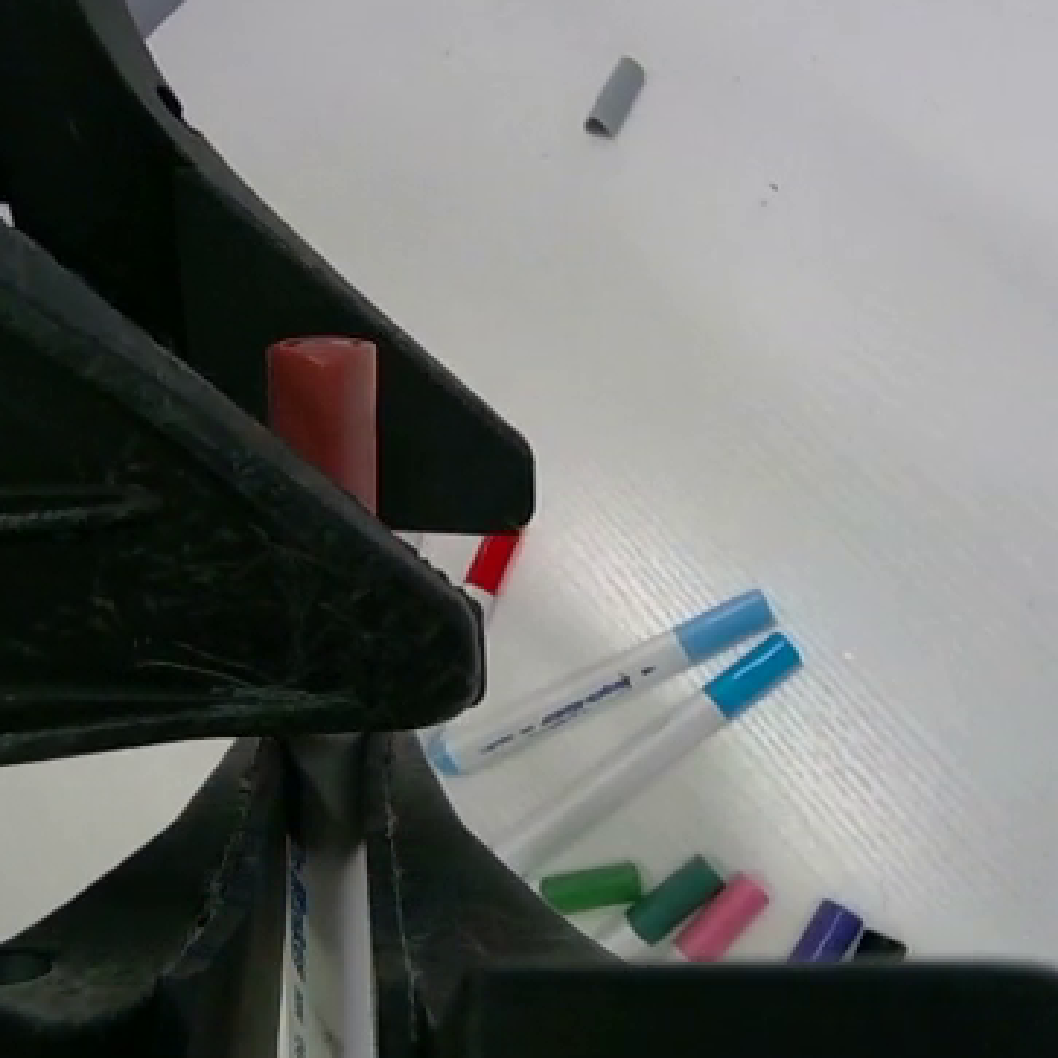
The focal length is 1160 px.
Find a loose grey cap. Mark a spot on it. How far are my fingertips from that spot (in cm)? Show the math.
Where the fingertips would meet: at (332, 746), depth ≈ 14.9 cm
Loose grey cap: at (616, 94), depth ≈ 45.4 cm
Ahead = object depth - fingertip depth = 45.4 - 14.9 = 30.5 cm
Right of the fingertips ≈ 10.2 cm
Down from the fingertips ≈ -21.8 cm
Straight-line distance = √(ahead² + right² + down²) = √(30.5² + 10.2² + (-21.8)²) = 38.9 cm
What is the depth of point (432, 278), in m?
0.469
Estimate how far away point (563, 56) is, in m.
0.476
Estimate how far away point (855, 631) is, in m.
0.357
